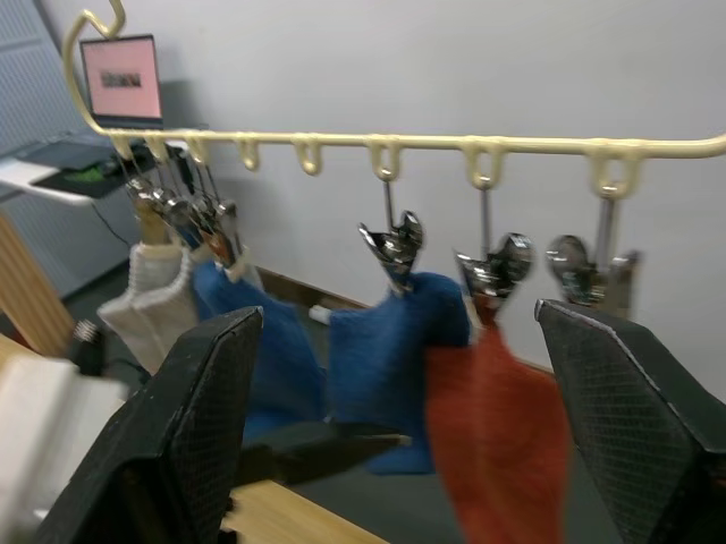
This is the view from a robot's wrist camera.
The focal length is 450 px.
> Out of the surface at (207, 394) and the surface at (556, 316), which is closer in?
the surface at (207, 394)
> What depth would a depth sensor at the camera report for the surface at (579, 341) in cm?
~8.8 centimeters
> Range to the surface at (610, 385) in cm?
~7.6 centimeters
